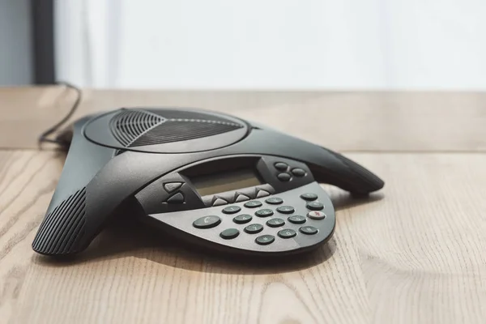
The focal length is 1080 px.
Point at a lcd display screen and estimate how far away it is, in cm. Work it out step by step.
Position in the image: (225, 181)
Edge pixels: (194, 185), (258, 177)
Apparent size = √((258 − 194)² + (185 − 177)²) = 64 px
Real size ≈ 5.3 cm
Depth = focal length × real size / apparent size = 1080 × 5.3 / 64 = 89.4 cm
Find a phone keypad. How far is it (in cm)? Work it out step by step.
Position in the image: (270, 224)
Edge pixels: (194, 226), (330, 210)
Apparent size = √((330 − 194)² + (226 − 210)²) = 137 px
Real size ≈ 10.6 cm
Depth = focal length × real size / apparent size = 1080 × 10.6 / 137 = 83.6 cm
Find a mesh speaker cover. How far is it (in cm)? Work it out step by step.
Position in the image: (164, 130)
Edge pixels: (85, 130), (245, 130)
Apparent size = 245 − 85 = 160 px
Real size ≈ 14.1 cm
Depth = focal length × real size / apparent size = 1080 × 14.1 / 160 = 95.2 cm
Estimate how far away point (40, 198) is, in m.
0.950
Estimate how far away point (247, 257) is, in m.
0.811
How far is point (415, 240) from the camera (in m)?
0.866
